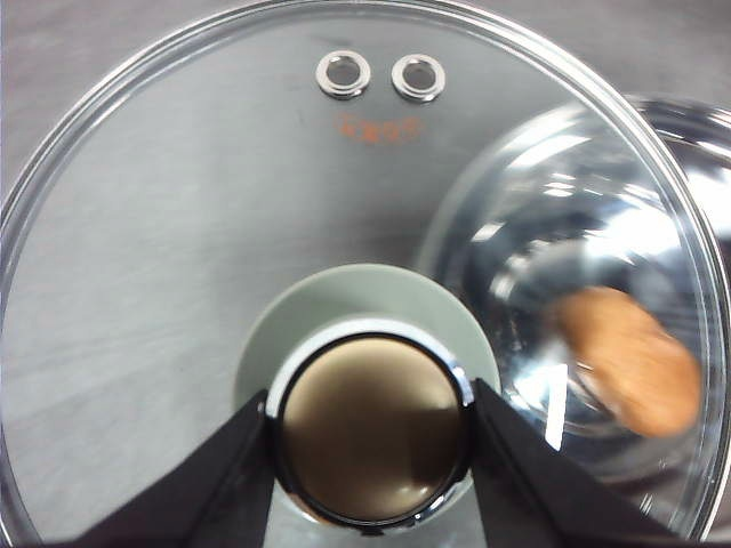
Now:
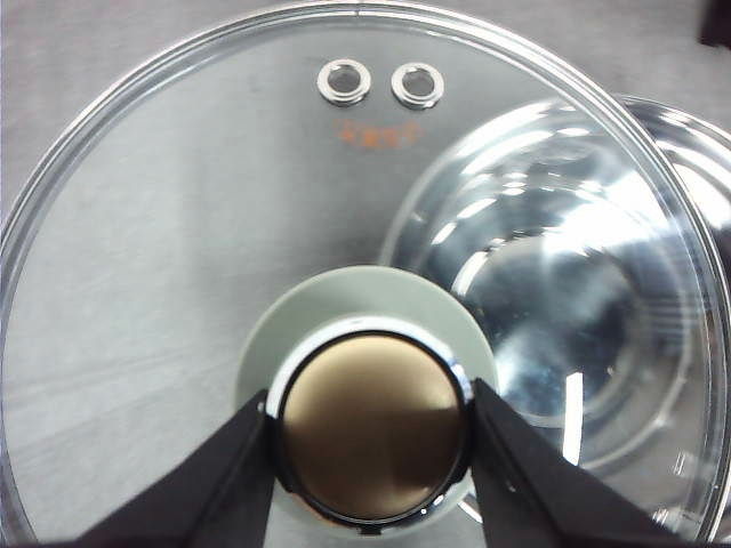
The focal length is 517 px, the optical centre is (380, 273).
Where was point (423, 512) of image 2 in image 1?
moved
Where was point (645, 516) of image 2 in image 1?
on the gripper
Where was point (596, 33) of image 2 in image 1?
[641, 32]
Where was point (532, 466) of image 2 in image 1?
on the gripper
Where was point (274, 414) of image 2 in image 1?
on the gripper
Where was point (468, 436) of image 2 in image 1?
on the gripper
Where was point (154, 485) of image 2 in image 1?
on the gripper
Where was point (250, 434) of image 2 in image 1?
on the gripper
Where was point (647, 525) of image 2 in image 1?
on the gripper
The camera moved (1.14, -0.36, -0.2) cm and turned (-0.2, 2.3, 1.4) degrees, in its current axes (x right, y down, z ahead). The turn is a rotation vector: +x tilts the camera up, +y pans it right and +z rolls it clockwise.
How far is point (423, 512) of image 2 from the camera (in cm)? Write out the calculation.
In image 1: it moved, so can't triangulate
Depth ~ 10.7 cm
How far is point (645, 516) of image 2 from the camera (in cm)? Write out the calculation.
In image 1: it moves with the camera, so can't triangulate
Depth ~ 7.2 cm
